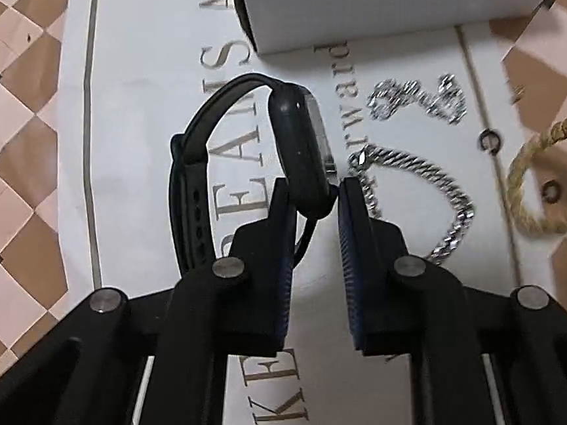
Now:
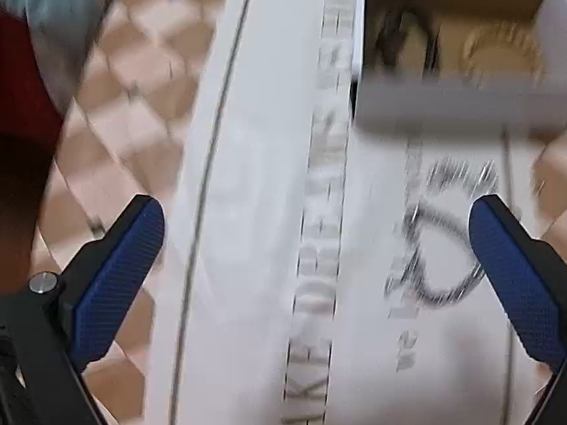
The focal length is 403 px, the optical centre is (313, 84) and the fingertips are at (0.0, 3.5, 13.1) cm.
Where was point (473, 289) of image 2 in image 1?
[464, 236]
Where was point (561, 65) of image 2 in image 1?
out of view
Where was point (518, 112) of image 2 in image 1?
[472, 1]
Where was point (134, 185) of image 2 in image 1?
[12, 192]
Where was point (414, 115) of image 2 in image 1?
[333, 25]
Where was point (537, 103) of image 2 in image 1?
out of view
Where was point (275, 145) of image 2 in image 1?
[162, 101]
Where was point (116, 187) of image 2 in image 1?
out of view
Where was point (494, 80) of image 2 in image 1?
out of view
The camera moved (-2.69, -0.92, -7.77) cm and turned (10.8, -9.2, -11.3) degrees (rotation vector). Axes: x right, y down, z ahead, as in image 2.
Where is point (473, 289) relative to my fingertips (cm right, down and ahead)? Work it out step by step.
In image 1: (464, 236)
Lens distortion: too large to triangulate
Depth ≈ 23.2 cm
Right of the camera ≈ 10.9 cm
Down from the camera ≈ 13.9 cm
Offset = (right, down, depth) - fingertips = (10.9, 13.9, 23.2) - (0.0, 3.5, 13.1) = (10.9, 10.4, 10.1) cm
Would closing now pinch that exact spot? no
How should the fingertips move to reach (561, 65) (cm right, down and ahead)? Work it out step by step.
In image 1: out of view, so can't triangulate
Depth ≈ 29.1 cm
Right of the camera ≈ 20.8 cm
Down from the camera ≈ -1.5 cm
Offset = (right, down, depth) - fingertips = (20.8, -1.5, 29.1) - (0.0, 3.5, 13.1) = (20.8, -5.0, 16.0) cm
Would closing now pinch that exact spot? no
